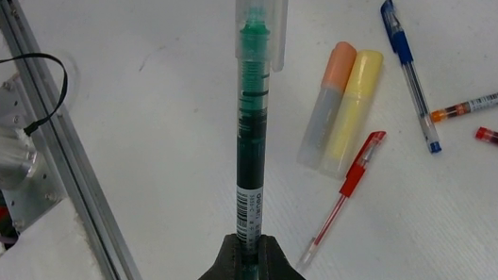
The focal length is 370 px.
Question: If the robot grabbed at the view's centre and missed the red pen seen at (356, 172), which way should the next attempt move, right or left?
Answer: right

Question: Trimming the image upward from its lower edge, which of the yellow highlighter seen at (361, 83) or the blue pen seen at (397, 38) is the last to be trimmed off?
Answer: the blue pen

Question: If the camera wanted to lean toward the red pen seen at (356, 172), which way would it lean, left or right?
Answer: right

